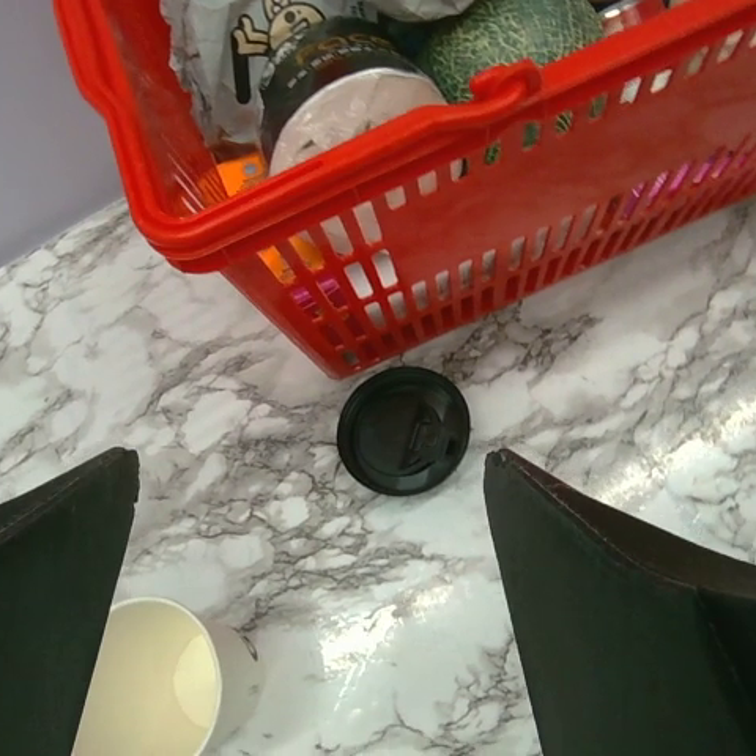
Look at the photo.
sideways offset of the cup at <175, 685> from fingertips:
9.9 cm left
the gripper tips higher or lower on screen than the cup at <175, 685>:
higher
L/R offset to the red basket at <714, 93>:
19.0 cm right
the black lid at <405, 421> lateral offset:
5.6 cm right
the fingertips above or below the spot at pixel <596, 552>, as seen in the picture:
above
